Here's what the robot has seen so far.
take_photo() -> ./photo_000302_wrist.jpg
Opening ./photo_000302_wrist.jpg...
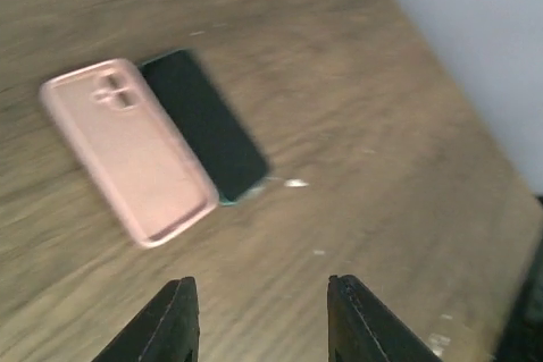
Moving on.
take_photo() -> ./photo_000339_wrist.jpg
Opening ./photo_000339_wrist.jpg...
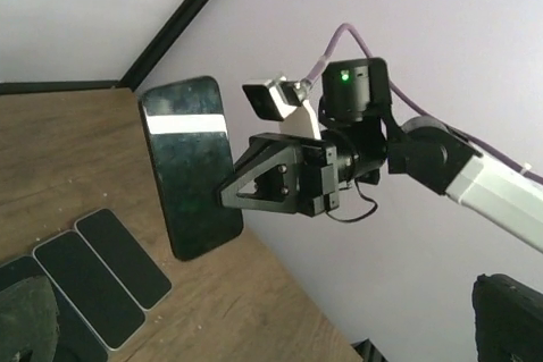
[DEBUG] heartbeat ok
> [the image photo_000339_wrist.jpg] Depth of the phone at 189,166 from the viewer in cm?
35.4 cm
